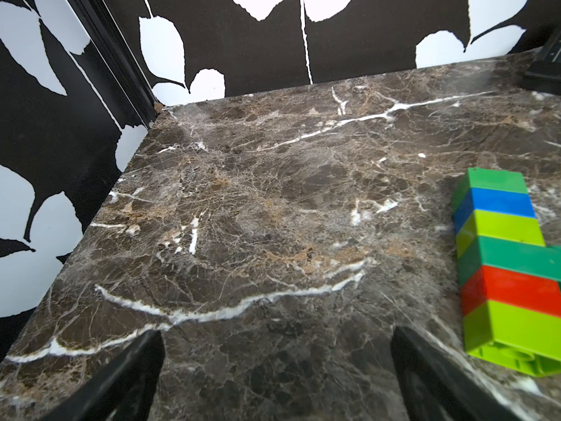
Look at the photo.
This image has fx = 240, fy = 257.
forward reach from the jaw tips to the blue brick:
76 mm
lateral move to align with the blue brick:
Right by 145 mm
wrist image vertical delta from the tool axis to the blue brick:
Up by 20 mm
